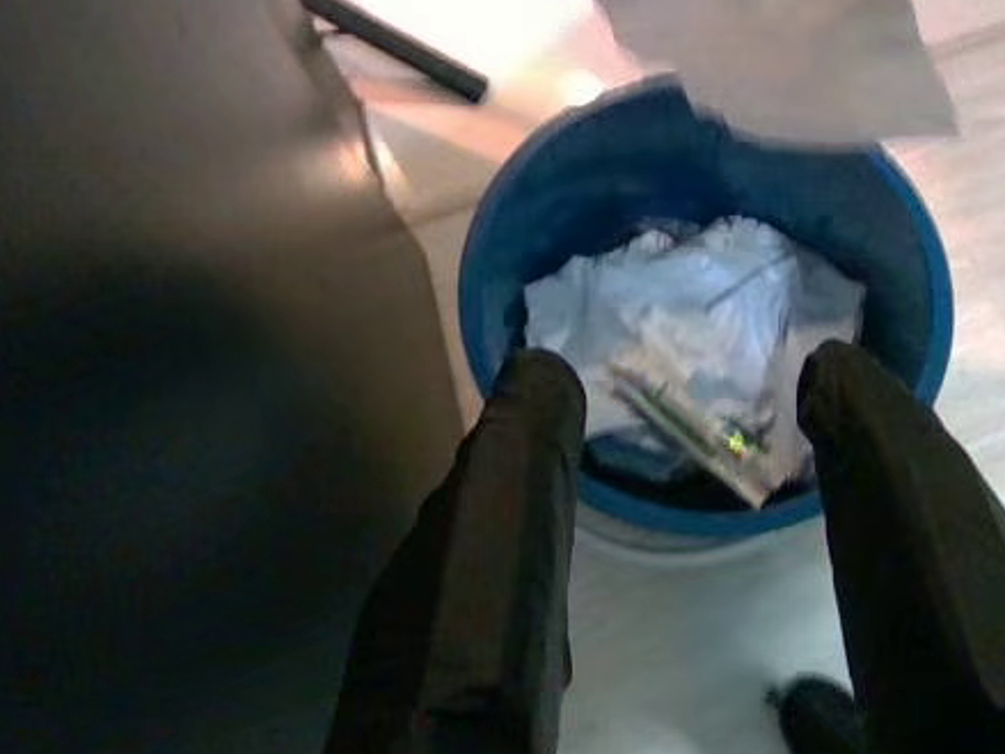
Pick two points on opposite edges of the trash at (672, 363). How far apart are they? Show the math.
Physical size ~ 20.1 cm
Edges: (632, 475), (726, 219)
Size in pixels = sqrt((726 - 632)**2 + (475 - 219)**2) = 273 px
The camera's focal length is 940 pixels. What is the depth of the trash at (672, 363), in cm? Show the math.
Distance from the camera = focal length * physical size / size in pixels = 940 * 20.1 / 273 = 69.2 cm
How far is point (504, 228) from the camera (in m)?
0.582
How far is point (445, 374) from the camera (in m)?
0.772
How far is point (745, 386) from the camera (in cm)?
65.4
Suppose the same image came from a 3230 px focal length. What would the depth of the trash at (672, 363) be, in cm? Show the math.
Distance from the camera = focal length * physical size / size in pixels = 3230 * 20.1 / 273 = 237.8 cm
